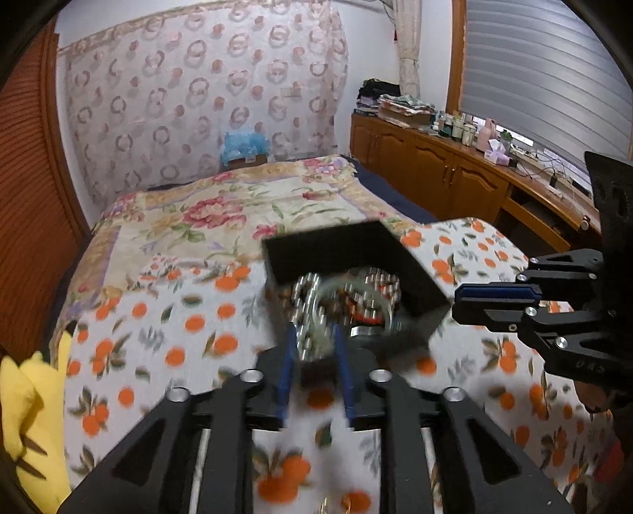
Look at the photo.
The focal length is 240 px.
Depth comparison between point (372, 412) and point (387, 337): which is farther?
Point (387, 337) is deeper.
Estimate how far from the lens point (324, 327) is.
The camera is 18.9 cm from point (324, 327).
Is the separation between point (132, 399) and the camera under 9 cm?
no
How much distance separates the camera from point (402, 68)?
I'd say 142.0 cm.
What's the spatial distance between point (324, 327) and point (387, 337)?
Best guess: 5.3 cm.
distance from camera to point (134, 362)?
The depth is 17.4 cm.
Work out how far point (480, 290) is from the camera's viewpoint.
Roughly 12.4 cm from the viewpoint.
